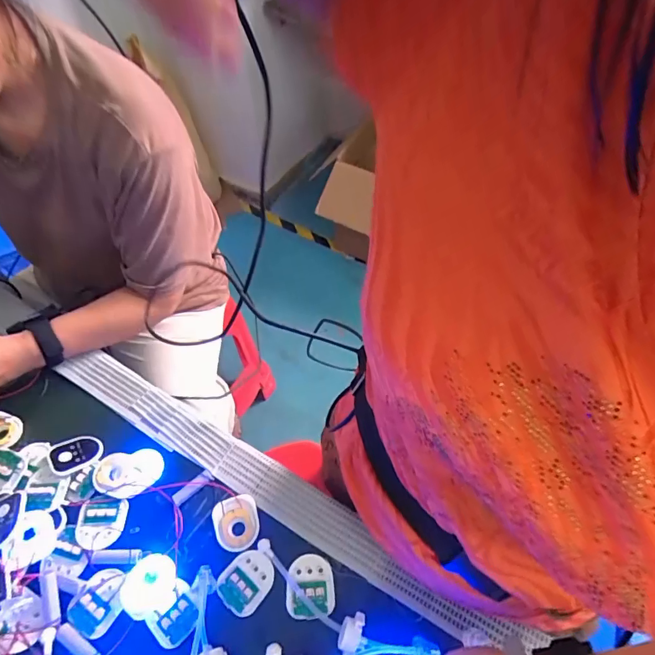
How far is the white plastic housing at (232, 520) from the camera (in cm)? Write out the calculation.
Endpoints: (236, 495), (236, 553)
Real size: about 6.6 cm
Size in the image = 553 - 495 = 58 px
Focal length: about 430 px
Distance from the camera = focal length * real size / size in the image = 430 * 6.6 / 58 = 48.9 cm
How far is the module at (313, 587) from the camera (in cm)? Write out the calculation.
Endpoints: (311, 553), (311, 620)
Real size: about 7.1 cm
Size in the image = 620 - 553 = 67 px
Distance from the camera = focal length * real size / size in the image = 430 * 7.1 / 67 = 45.6 cm
